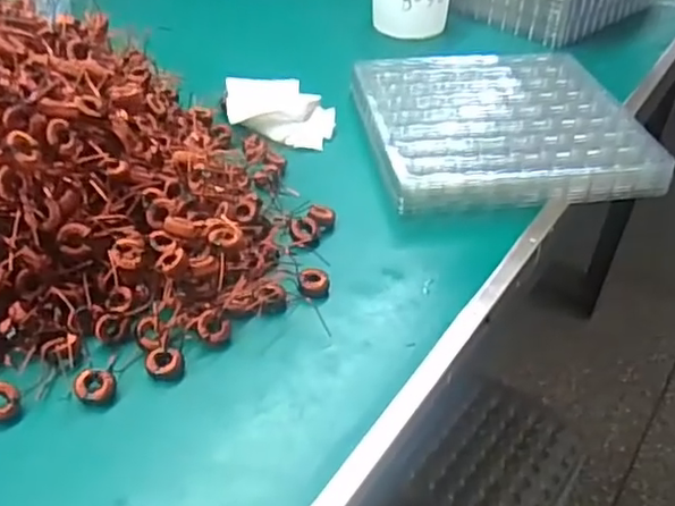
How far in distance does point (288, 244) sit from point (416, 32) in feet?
1.735

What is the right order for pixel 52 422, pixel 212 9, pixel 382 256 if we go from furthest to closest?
pixel 212 9 > pixel 382 256 > pixel 52 422

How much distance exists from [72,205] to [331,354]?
9.13 inches

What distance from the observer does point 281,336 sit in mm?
562

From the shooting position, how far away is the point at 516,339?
1.488 metres

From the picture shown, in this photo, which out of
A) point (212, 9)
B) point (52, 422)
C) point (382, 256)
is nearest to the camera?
point (52, 422)

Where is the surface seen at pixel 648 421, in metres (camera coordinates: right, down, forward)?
(0.645, 0.350, 1.370)

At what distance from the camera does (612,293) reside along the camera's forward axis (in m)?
1.540

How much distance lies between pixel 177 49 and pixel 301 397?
0.616 m

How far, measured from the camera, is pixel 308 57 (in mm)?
987

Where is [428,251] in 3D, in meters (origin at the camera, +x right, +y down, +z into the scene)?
(0.086, 0.001, 0.645)

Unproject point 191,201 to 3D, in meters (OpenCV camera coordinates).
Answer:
(-0.124, -0.041, 0.610)

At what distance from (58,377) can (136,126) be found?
0.267m

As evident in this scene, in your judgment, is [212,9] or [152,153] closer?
[152,153]

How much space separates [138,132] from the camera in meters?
0.682

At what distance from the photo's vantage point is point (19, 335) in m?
0.530

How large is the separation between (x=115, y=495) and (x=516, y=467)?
0.744 m

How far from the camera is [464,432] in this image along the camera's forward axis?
1090 mm

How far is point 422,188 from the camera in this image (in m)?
0.680

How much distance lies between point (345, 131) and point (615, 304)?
3.221 feet

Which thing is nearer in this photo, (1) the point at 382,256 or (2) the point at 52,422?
(2) the point at 52,422

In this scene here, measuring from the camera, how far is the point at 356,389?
20.29 inches
